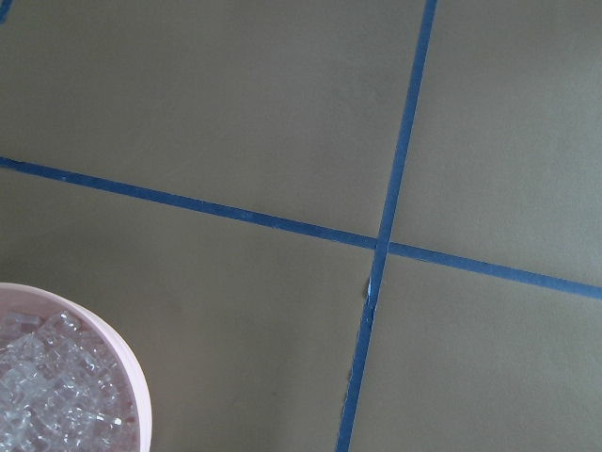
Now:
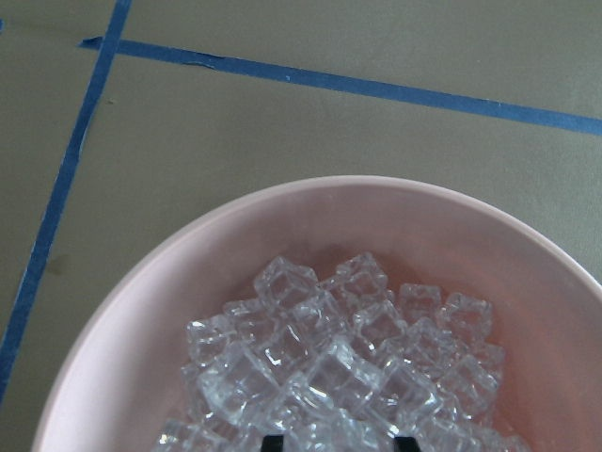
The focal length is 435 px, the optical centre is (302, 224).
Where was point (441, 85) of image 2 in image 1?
[166, 187]
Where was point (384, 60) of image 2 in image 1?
[130, 168]
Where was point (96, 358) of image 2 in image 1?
out of view
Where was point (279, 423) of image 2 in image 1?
out of view
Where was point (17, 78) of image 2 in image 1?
out of view
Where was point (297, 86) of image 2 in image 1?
[69, 184]
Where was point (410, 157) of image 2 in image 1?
[137, 238]
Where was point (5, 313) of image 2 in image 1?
out of view
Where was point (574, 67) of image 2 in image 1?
[259, 176]
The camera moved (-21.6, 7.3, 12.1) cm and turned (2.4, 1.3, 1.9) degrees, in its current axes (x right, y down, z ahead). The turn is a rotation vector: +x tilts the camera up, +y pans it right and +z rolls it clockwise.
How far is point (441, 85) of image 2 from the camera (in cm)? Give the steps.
In image 1: (166, 187)
Lens distortion: small
Corrected for the turn = (166, 187) rotated by (-2.4, -1.3, -1.9) degrees = (155, 210)
Shift in x = 155 - 441 = -286 px
Pixels from centre = 155 - 302 = -147 px
Depth = (focal length · move right - pixels from centre · move ahead) / shift = (435 · (-21.6) - (-147) · 12.1) / (-286) = (-9396 - (-1778.7)) / (-286) = -7617.3 / (-286) = 26.6 cm
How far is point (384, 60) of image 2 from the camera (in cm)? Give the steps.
In image 1: (130, 168)
Lens distortion: small
Corrected for the turn = (130, 168) rotated by (-2.4, -1.3, -1.9) degrees = (118, 192)
Shift in x = 118 - 384 = -266 px
Pixels from centre = 118 - 302 = -184 px
Depth = (focal length · move right - pixels from centre · move ahead) / shift = (435 · (-21.6) - (-184) · 12.1) / (-266) = (-9396 - (-2226.4)) / (-266) = -7169.6 / (-266) = 27.0 cm
